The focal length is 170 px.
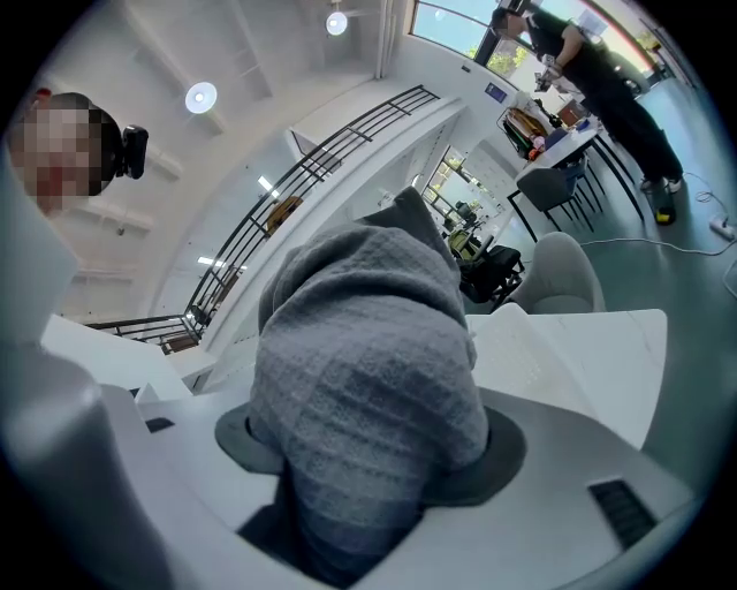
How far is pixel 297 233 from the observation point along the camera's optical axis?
8.718 feet

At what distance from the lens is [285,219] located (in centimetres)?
316.2

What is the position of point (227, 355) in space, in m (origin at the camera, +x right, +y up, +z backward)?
(-3.067, -1.405, -3.097)

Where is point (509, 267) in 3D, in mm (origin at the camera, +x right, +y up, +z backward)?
(1230, 206, -1244)

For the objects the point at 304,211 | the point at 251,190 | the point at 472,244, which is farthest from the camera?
the point at 251,190

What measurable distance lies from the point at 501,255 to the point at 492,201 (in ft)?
14.806

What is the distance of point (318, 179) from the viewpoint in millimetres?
2850

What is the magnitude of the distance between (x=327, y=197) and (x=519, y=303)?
2.903m

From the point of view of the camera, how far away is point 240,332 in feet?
9.519

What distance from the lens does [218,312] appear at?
2.578m

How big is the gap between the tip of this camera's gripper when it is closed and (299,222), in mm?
2990

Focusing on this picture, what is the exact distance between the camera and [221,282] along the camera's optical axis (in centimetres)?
277.8

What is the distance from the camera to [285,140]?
3.512 m

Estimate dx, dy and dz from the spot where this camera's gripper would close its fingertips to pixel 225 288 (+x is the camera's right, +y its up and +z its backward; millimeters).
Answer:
(-2758, 114, -2737)

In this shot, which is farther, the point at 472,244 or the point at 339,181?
the point at 339,181

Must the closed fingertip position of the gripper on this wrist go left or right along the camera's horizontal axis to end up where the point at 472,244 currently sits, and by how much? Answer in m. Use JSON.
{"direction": "right", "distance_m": 1.292}

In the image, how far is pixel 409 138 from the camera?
2.632 meters

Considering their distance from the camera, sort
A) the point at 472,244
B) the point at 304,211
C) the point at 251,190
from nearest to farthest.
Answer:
1. the point at 472,244
2. the point at 304,211
3. the point at 251,190

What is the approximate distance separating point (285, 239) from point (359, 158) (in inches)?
74.21

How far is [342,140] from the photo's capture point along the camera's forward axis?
9.392 ft

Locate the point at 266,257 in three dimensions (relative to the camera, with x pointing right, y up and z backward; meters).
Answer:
(-1.631, 0.558, -2.575)

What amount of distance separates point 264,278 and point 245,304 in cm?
59.5

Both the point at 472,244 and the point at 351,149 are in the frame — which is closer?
the point at 472,244

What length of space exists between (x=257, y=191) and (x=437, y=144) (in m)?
5.738

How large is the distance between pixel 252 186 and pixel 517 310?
6.134m

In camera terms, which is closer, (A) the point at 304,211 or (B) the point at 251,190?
(A) the point at 304,211
